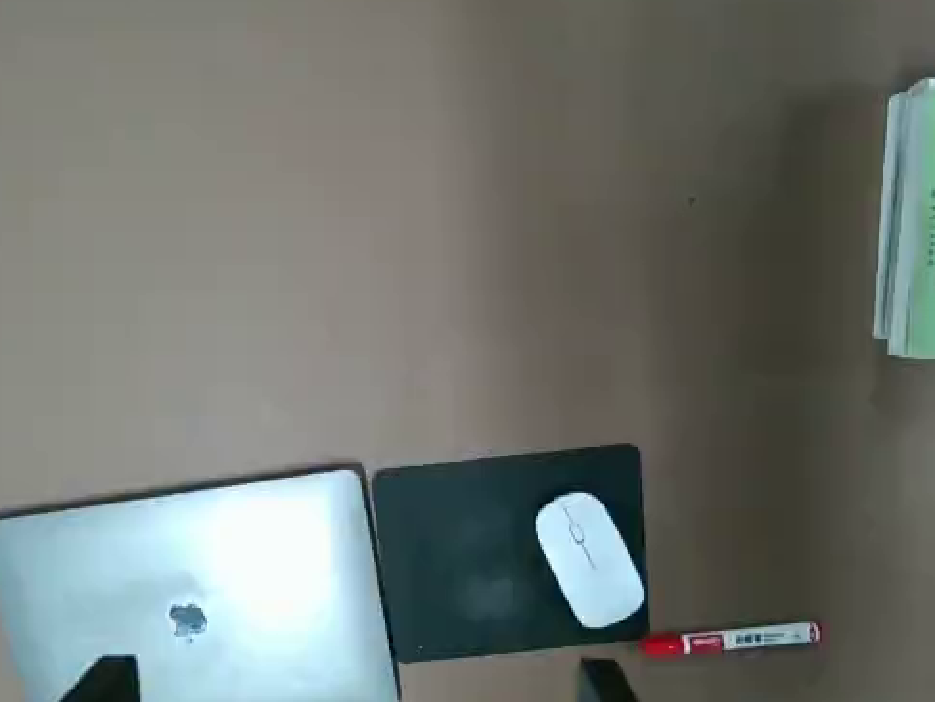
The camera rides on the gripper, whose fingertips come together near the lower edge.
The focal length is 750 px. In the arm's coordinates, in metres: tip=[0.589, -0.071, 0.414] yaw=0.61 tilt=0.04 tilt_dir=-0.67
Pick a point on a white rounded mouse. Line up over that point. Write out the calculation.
White rounded mouse: pixel (594, 568)
Where the gripper would land: (395, 401)
Error right in the image ≈ 0.151 m
Error up in the image ≈ -0.126 m
Image right, in the arm's axes = (cos(yaw), sin(yaw)) = (cos(0.61), sin(0.61)) = (0.820, 0.573)
Image up, in the arm's axes = (-sin(yaw), cos(yaw)) = (-0.573, 0.820)
Move = error right × image right + error up × image up = 0.151 × (0.820, 0.573) + (-0.126) × (-0.573, 0.820) = (0.196, -0.017) m
Target = tip + move = (0.589, -0.071) + (0.196, -0.017) = (0.785, -0.088) m
Length of the move = √(0.196² + (-0.017)²) = 0.197 m
Lined up before the move (within 0.02 m)? 0.197 ≥ 0.02, so no
